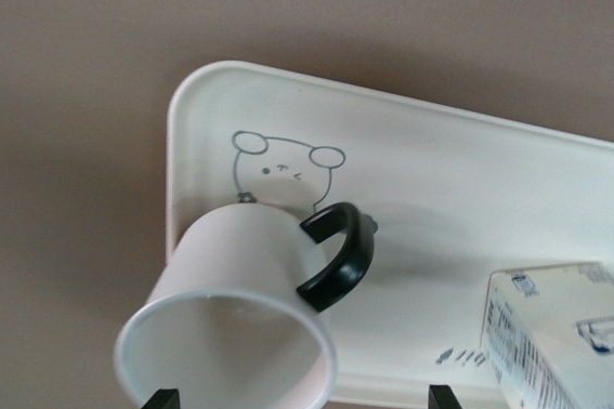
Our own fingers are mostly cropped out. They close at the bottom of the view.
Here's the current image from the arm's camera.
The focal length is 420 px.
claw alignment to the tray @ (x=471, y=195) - right by 9 cm, up by 8 cm
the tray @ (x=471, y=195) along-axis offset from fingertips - 8 cm
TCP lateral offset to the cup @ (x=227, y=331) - left by 5 cm
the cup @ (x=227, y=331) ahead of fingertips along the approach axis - 9 cm
